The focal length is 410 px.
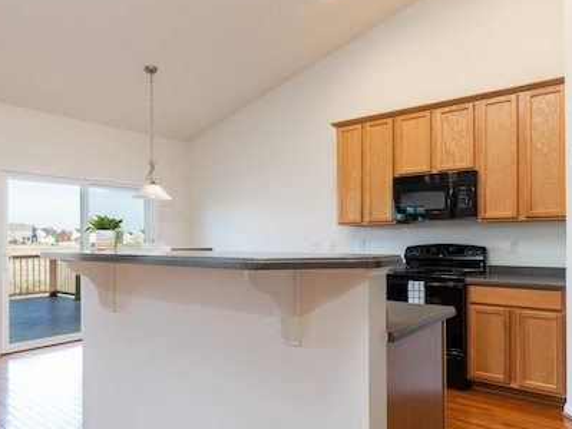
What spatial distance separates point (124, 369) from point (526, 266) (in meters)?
3.22

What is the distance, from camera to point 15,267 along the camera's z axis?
4.94 m

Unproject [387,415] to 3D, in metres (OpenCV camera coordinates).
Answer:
(0.35, 0.68, 1.33)

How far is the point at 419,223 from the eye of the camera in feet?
13.0

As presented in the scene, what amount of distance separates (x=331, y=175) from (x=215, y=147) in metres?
2.16

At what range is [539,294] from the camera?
2.80m

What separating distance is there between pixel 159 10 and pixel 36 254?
311 cm

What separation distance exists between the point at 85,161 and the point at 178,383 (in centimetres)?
430

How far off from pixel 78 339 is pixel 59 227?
139cm

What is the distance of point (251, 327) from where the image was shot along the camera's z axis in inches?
62.2

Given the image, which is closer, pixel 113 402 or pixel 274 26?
pixel 113 402

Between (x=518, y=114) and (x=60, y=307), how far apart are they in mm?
5780

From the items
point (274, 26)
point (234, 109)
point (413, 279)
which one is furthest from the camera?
point (234, 109)

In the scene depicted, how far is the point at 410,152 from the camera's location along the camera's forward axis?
388 cm

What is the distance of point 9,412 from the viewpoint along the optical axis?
10.1 ft

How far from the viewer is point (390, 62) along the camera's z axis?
4.46 m

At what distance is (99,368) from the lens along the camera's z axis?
7.68 feet

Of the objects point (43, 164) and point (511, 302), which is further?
point (43, 164)

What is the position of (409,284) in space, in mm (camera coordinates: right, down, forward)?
(1099, 623, 3508)

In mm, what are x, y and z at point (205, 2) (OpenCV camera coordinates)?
(-677, -1847, 3834)

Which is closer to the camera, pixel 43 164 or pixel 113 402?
pixel 113 402

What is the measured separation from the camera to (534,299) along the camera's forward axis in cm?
282

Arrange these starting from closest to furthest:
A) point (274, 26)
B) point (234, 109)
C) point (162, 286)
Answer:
point (162, 286), point (274, 26), point (234, 109)
